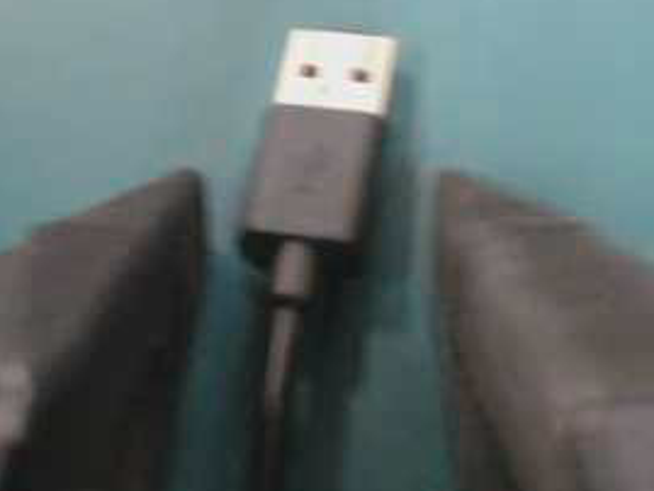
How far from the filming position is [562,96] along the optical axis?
0.15 meters

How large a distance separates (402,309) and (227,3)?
36 mm

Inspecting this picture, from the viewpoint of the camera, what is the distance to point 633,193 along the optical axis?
5.87 inches

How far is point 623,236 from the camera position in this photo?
147 mm

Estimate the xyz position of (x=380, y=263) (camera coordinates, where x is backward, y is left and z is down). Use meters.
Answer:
(-0.165, -0.006, 0.002)

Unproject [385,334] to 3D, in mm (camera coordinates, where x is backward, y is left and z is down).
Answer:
(-161, -6, 9)

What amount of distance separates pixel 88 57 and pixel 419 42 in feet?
0.11

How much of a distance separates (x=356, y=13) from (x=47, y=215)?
3.8cm

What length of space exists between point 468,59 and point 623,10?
0.67 inches

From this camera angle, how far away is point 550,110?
0.15 meters

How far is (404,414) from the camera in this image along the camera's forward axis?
0.14m

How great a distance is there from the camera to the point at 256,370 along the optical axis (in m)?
0.16

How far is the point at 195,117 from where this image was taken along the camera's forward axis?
15.6cm

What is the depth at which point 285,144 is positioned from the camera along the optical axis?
0.16 meters

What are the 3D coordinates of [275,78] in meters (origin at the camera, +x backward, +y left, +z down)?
(-0.157, 0.005, -0.017)

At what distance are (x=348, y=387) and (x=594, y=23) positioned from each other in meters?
0.04

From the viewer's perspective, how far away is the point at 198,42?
0.16 metres
